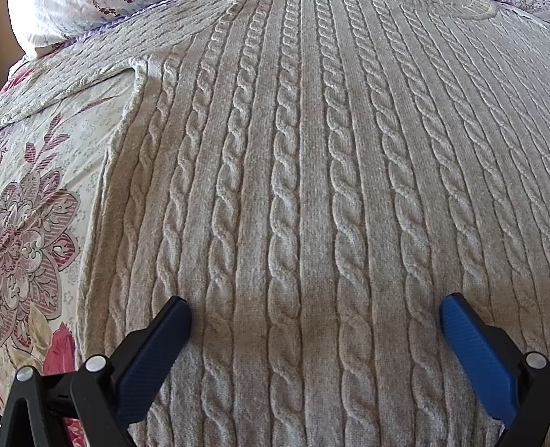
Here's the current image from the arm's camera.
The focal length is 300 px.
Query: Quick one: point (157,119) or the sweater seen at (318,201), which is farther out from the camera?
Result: Point (157,119).
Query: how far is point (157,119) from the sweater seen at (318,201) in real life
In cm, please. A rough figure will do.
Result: 11cm.
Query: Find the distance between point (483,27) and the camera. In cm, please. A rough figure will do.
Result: 20cm.
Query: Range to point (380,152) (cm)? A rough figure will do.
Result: 13cm.
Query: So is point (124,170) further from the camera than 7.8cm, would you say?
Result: Yes.
